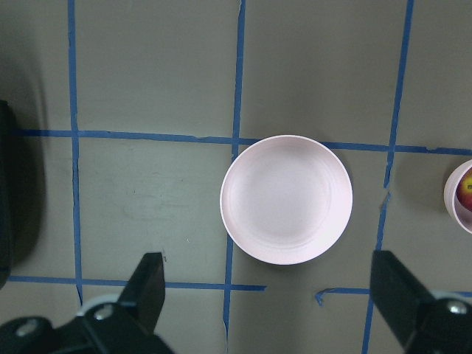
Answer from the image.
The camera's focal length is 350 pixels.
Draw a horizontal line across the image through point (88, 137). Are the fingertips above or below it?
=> below
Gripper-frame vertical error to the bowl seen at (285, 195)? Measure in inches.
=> down by 2.7
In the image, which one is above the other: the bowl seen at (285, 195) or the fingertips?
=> the bowl seen at (285, 195)
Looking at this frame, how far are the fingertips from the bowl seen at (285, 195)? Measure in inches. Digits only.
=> 14.9
